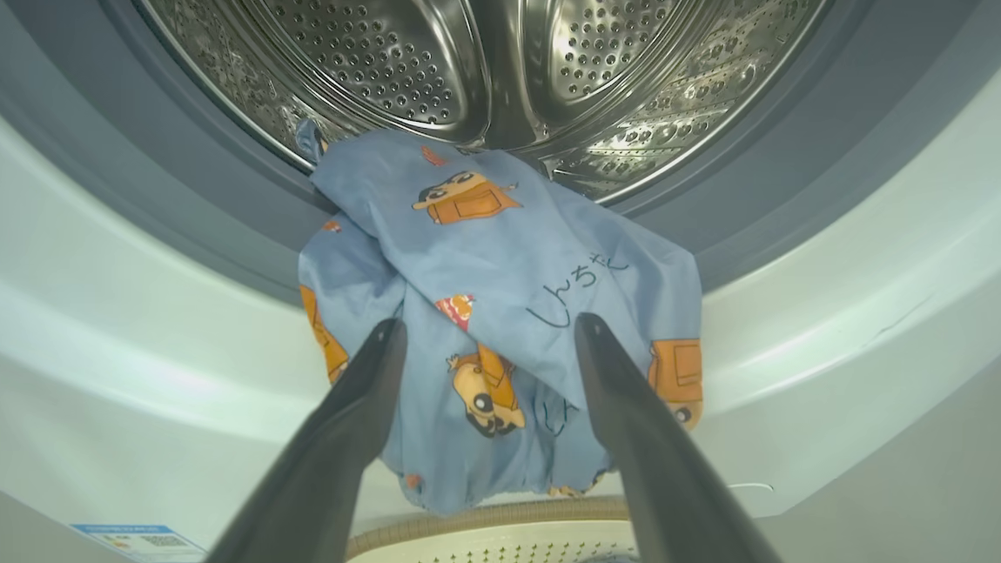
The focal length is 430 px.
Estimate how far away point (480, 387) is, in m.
0.16
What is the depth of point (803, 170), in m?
0.16
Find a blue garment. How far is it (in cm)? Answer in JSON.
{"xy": [503, 263], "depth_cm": 16.6}
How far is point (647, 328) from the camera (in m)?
0.16
